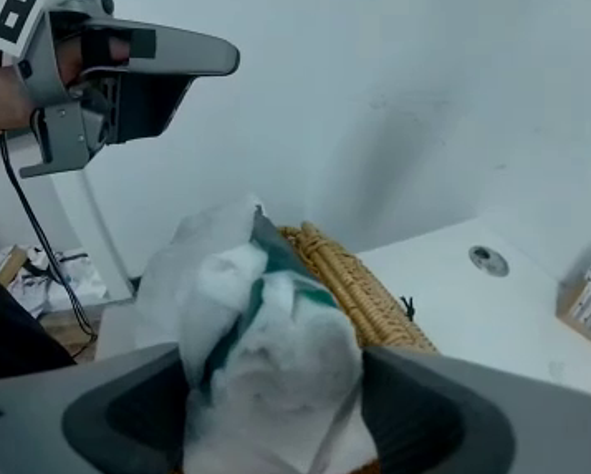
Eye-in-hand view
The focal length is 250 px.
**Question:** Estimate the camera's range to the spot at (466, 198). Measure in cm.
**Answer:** Roughly 41.3 centimeters.

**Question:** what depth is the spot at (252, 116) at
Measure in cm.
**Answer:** Approximately 81.2 centimeters.

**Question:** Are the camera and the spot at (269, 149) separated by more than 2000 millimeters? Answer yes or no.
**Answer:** No

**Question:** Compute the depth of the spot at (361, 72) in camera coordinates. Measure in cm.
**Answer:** About 56.7 centimeters from the camera.

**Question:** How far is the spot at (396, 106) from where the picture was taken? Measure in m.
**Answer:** Close to 0.503 meters.

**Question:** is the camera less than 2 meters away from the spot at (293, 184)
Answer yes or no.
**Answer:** Yes

